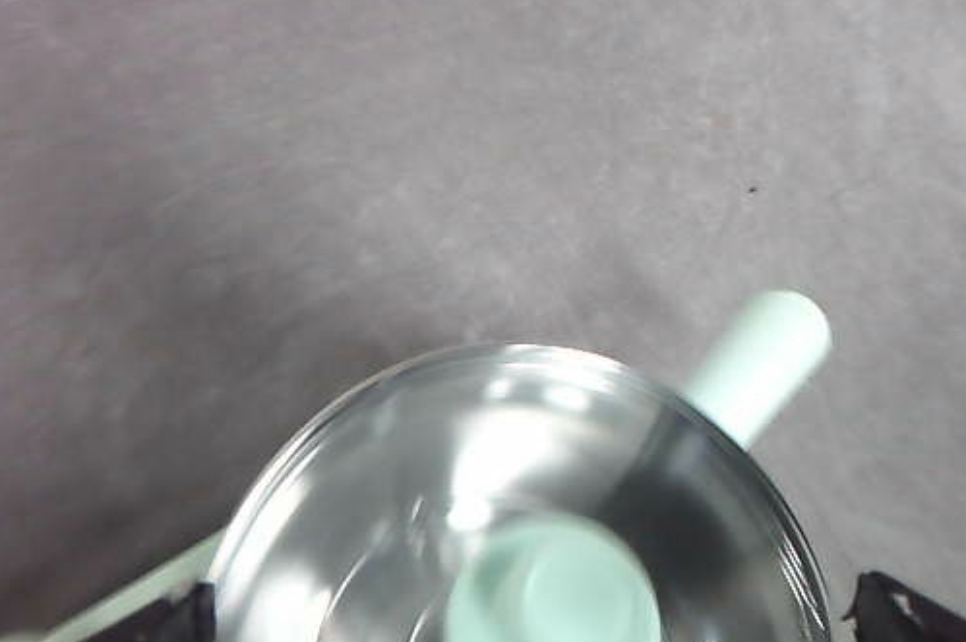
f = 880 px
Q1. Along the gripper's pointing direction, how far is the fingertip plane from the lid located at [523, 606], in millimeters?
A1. 47

